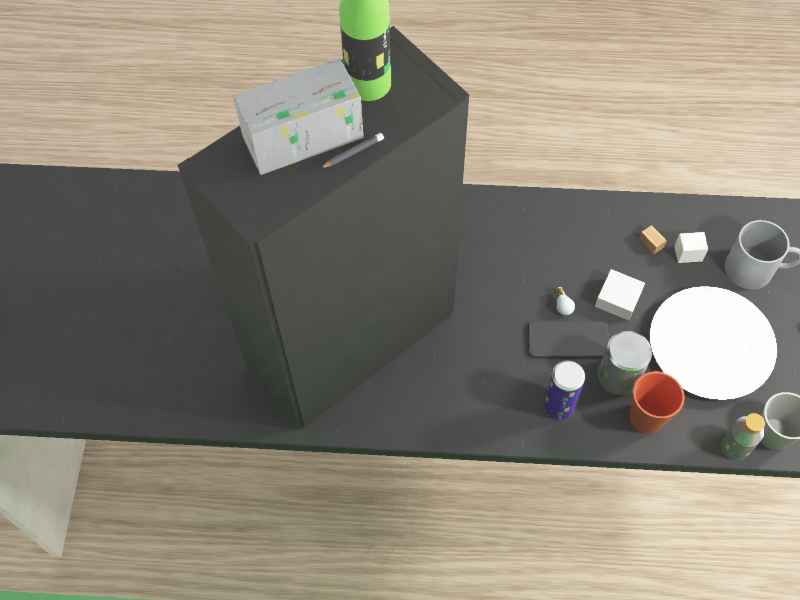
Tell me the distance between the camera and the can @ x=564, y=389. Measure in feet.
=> 5.5
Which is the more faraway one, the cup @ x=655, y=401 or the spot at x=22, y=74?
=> spot at x=22, y=74
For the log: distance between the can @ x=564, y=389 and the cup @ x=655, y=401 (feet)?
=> 0.7
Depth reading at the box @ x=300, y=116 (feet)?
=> 4.1
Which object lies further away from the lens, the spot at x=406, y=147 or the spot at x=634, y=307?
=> spot at x=634, y=307
